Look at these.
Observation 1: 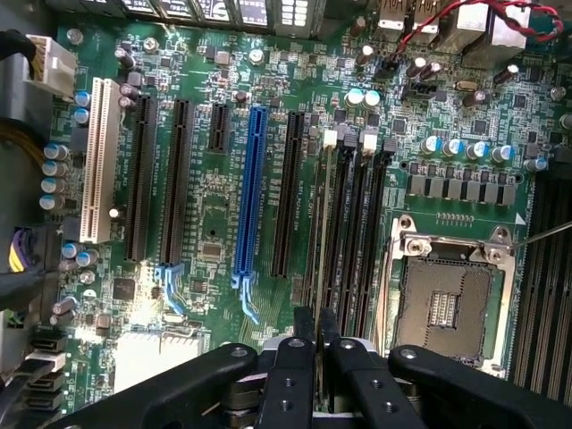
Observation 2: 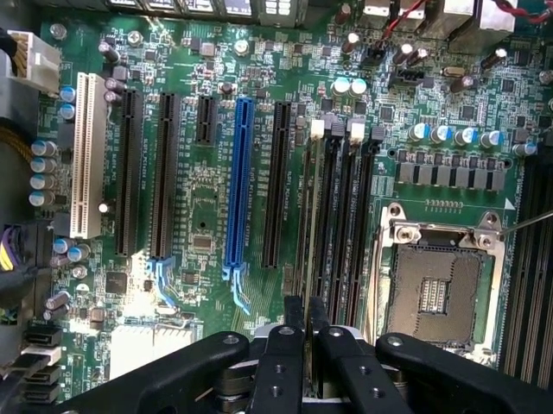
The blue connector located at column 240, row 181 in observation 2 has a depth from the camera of 18.0 cm.
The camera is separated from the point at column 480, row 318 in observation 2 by 19.6 cm.
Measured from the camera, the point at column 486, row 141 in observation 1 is 19.6 cm away.
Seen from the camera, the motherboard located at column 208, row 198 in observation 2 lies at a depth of 18.9 cm.
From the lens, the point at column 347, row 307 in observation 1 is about 19.7 cm away.
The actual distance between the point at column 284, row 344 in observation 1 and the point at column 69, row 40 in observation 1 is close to 19.4 cm.
